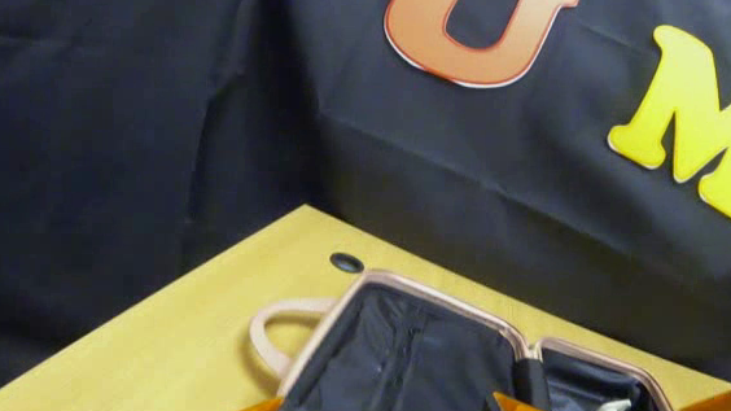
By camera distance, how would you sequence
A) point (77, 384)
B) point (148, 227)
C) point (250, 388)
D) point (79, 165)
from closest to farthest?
point (77, 384), point (250, 388), point (79, 165), point (148, 227)

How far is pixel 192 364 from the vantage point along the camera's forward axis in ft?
0.950

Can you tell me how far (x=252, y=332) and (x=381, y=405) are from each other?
0.119m

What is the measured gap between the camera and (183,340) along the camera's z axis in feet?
1.012

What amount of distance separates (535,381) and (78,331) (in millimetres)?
708

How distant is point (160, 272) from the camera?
66.5 centimetres

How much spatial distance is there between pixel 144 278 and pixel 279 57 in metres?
0.483

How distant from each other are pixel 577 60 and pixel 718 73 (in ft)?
0.916

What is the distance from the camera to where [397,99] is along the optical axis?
63.2cm

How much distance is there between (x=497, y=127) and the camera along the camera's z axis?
1.995 feet

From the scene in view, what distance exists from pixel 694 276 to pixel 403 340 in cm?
59.4

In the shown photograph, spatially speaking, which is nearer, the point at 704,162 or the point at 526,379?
the point at 526,379

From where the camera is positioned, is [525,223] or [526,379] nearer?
[526,379]

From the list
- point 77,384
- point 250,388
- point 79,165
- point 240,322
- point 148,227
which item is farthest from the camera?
point 148,227

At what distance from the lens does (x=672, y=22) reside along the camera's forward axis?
48.3 cm

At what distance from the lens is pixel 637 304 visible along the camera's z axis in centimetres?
61.1

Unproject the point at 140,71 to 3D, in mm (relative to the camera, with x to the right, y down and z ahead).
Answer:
(-326, -220, 501)

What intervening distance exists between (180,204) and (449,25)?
1.796ft

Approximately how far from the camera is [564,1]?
0.530m

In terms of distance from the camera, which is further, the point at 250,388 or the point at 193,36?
the point at 193,36

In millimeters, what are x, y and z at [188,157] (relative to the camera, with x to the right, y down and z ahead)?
(-290, -91, 626)

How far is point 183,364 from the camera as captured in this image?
28.5 cm

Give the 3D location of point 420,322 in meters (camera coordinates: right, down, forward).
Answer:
(0.056, 0.138, 0.410)
